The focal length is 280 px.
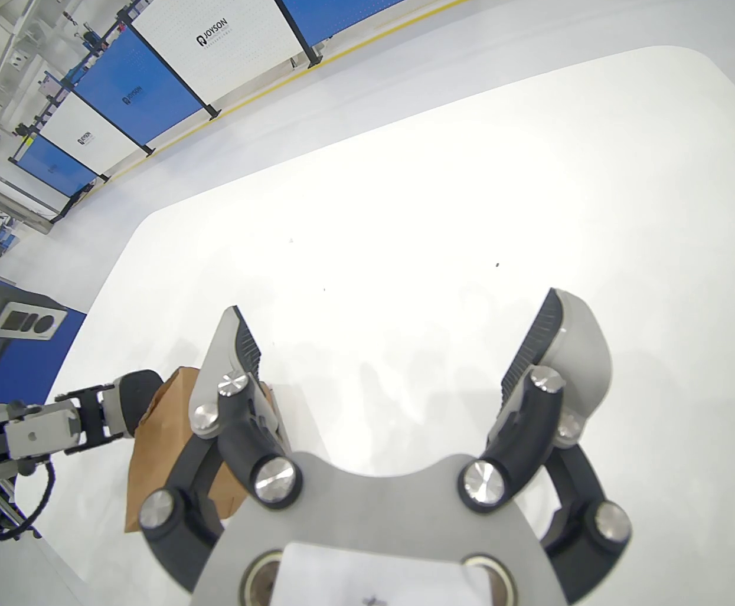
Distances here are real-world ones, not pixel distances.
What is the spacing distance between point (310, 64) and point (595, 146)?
10.878ft

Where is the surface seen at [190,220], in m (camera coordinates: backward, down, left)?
(-0.533, -0.155, 0.333)

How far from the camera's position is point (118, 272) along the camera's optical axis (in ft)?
1.884

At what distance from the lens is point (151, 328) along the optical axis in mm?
422

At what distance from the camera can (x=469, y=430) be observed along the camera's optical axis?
19.0cm

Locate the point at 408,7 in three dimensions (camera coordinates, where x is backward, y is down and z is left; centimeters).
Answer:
(-218.4, -247.8, -35.1)

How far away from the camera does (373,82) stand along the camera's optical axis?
192.9 centimetres

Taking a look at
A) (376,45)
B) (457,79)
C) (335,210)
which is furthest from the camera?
(376,45)

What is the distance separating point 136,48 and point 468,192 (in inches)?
164.42

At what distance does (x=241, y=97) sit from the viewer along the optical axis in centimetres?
306.8

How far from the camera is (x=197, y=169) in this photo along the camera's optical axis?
2.595 meters

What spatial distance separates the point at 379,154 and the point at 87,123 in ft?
16.432

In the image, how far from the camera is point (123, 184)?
3516mm

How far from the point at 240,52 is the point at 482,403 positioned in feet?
12.243

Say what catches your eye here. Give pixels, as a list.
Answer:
- carton (160, 441)

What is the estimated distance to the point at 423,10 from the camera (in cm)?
210.7

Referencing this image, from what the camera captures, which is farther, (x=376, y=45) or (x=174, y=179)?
(x=174, y=179)

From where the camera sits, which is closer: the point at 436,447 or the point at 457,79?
the point at 436,447
